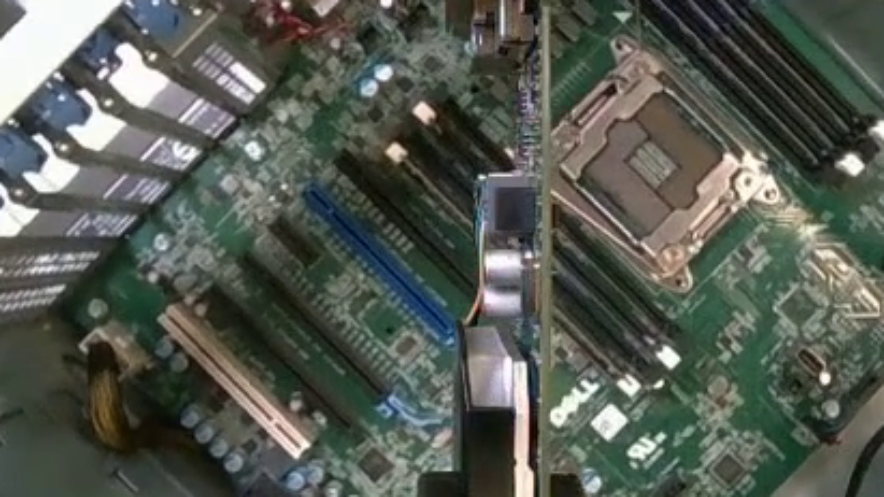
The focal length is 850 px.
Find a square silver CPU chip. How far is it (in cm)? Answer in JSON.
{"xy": [657, 171], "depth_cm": 37.6}
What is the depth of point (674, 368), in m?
0.377
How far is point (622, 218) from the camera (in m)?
0.375
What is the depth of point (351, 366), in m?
0.372
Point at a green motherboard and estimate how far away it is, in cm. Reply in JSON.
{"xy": [794, 321], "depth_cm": 37.7}
